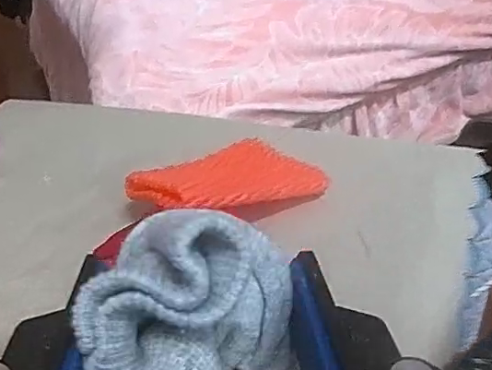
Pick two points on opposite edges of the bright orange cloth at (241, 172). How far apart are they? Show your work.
Real size ≈ 15.3 cm
Edges: (125, 188), (308, 164)
Size in the image = √((308 − 125)² + (188 − 164)²) = 185 px
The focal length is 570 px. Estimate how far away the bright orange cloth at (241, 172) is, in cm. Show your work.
Distance = focal length × real size ÷ size in the image = 570 × 15.3 ÷ 185 = 47.1 cm
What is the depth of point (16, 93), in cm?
210.1
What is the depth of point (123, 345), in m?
0.084
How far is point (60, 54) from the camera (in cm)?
133.1
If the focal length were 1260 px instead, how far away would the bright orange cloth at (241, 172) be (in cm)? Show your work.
Distance = focal length × real size ÷ size in the image = 1260 × 15.3 ÷ 185 = 104.2 cm
